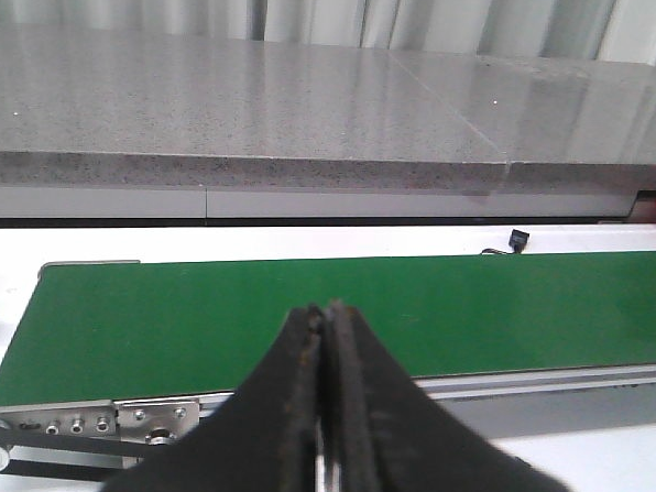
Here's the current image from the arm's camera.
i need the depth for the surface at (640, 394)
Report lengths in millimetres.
489 mm
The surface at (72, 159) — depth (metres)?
0.584 m
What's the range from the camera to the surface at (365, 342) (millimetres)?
100 mm
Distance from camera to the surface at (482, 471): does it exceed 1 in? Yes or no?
yes
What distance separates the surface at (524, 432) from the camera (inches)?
17.4 in
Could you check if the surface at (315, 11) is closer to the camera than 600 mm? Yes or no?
no
